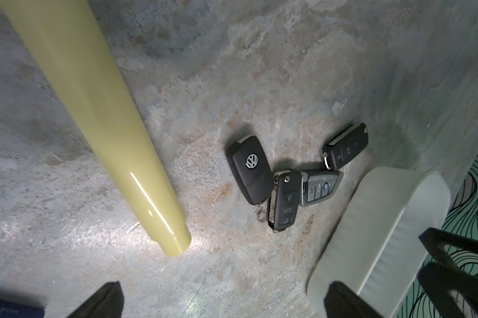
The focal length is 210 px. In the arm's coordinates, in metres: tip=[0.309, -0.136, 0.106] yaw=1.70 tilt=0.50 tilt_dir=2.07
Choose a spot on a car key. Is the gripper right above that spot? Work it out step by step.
Car key: at (340, 151)
Spot straight below the gripper: (179, 220)
Gap right in the picture ≈ 0.194 m
Gap up in the picture ≈ 0.029 m
Picture right, in the arm's axes = (cos(yaw), sin(yaw)) = (cos(1.70), sin(1.70)) = (-0.129, 0.992)
Picture up, in the arm's axes = (-sin(yaw), cos(yaw)) = (-0.992, -0.129)
Move = gap right × picture right + gap up × picture up = 0.194 × (-0.129, 0.992) + 0.029 × (-0.992, -0.129) = (-0.054, 0.189) m
New position = tip + move = (0.309, -0.136) + (-0.054, 0.189) = (0.255, 0.053) m
Length of the move = √((-0.054)² + 0.189²) = 0.197 m
Lined up (within 0.02 m)? 0.197 ≥ 0.02, so no
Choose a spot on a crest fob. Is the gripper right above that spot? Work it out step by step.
Crest fob: at (245, 155)
Spot straight below the gripper: (179, 220)
Gap right in the picture ≈ 0.063 m
Gap up in the picture ≈ 0.038 m
Picture right, in the arm's axes = (cos(yaw), sin(yaw)) = (cos(1.70), sin(1.70)) = (-0.129, 0.992)
Picture up, in the arm's axes = (-sin(yaw), cos(yaw)) = (-0.992, -0.129)
Move = gap right × picture right + gap up × picture up = 0.063 × (-0.129, 0.992) + 0.038 × (-0.992, -0.129) = (-0.046, 0.058) m
New position = tip + move = (0.309, -0.136) + (-0.046, 0.058) = (0.263, -0.078) m
Length of the move = √((-0.046)² + 0.058²) = 0.074 m
Lined up (within 0.02 m)? 0.074 ≥ 0.02, so no
